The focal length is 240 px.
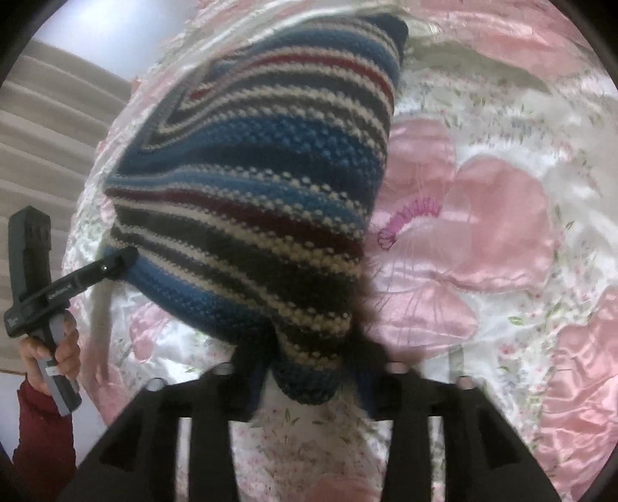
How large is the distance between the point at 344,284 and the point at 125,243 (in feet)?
0.662

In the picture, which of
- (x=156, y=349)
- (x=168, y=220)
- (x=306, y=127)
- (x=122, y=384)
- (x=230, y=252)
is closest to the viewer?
(x=306, y=127)

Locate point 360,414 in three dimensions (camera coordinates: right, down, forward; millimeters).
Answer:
(29, 83, 108)

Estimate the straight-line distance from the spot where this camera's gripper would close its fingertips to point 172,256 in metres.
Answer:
0.098

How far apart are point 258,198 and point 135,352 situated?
0.227 m

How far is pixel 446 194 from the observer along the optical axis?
12.0 cm

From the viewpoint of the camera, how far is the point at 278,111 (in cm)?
9.0

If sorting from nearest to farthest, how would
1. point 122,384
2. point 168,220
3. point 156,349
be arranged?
1. point 168,220
2. point 156,349
3. point 122,384

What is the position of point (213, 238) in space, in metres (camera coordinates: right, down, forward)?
(-0.048, -0.013, 0.112)

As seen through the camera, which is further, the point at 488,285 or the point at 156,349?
the point at 156,349

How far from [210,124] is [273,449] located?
0.683 feet

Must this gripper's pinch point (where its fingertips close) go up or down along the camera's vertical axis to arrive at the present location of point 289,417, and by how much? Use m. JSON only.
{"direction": "down", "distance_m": 0.058}

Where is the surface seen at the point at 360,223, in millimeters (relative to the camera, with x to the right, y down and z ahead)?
(22, -17, 97)

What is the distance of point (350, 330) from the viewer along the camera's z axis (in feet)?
0.350

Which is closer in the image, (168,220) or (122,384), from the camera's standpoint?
(168,220)

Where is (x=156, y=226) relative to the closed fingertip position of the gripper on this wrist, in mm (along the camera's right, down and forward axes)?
(-113, -64, 18)

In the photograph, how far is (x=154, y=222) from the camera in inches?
5.87

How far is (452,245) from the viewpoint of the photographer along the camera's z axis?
11.2 cm

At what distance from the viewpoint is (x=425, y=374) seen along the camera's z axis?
0.332 feet

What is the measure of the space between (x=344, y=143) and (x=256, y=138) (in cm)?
3.9

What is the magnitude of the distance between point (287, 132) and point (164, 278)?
12.1cm

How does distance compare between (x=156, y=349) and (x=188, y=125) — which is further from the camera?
(x=156, y=349)

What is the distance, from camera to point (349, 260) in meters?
0.097

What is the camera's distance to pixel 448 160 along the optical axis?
4.81 inches

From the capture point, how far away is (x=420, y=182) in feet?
0.421

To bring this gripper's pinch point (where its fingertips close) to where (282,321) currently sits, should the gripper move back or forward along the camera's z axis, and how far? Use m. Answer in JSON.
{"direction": "back", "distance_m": 0.031}

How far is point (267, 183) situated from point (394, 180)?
0.085 m
